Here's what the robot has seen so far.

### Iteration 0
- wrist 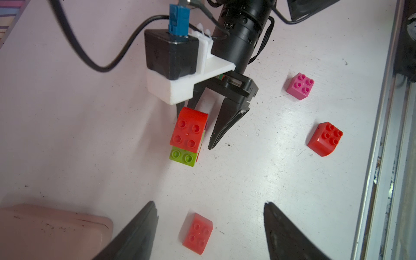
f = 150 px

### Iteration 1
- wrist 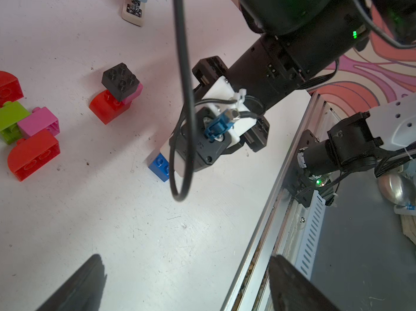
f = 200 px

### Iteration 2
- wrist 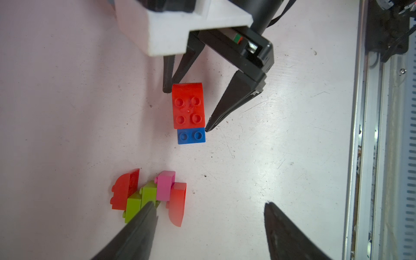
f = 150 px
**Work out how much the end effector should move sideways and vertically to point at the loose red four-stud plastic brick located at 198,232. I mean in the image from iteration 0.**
left 1.5cm, then down 14.3cm

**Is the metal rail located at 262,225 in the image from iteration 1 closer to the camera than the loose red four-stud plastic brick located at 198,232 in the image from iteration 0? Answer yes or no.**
no

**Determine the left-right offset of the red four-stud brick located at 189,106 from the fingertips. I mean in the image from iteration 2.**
left 2.2cm

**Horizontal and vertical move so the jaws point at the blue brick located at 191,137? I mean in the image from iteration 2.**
left 2.0cm, then up 0.1cm

